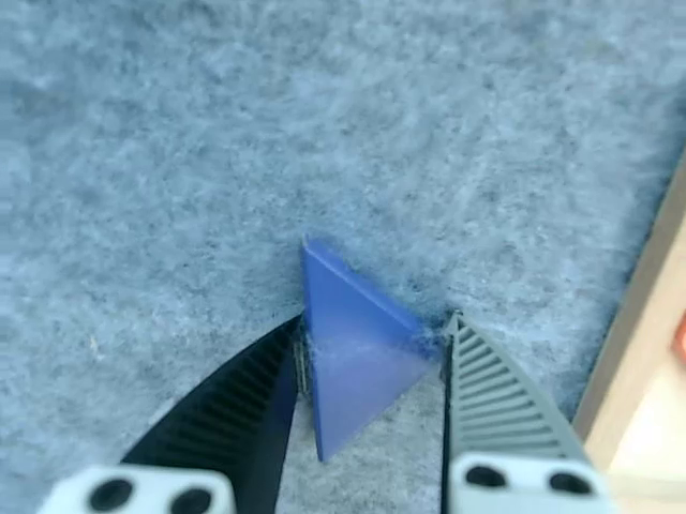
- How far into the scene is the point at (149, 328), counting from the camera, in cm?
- 12.0 cm.
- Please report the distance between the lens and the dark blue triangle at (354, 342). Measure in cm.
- 11.4 cm.
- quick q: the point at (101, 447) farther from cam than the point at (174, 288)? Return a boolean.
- True
